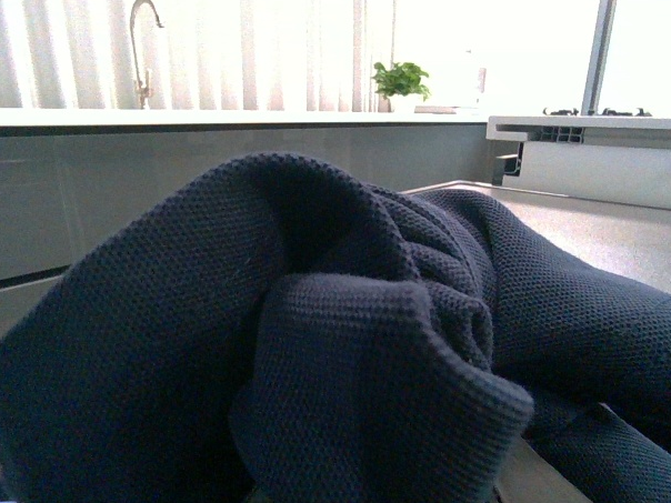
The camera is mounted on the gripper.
Question: Which is nearer in depth, point (446, 197) or point (257, 333)?
Answer: Point (257, 333), it seems.

Question: Which is the far one, point (504, 259) or point (393, 278)?
Answer: It would be point (504, 259).

Question: Say the depth of point (191, 344). I need it in inches.
Answer: Depth: 2.5 inches.

Question: please estimate depth for point (532, 382)
I need it in inches.
Answer: About 3.3 inches.

Question: How far off is point (257, 333) from point (504, 259) (inches)?
Answer: Straight line: 2.0 inches.

Question: Estimate the distance that separates point (393, 278) and point (532, 382). I need it in inches.
Answer: About 1.6 inches, straight-line.

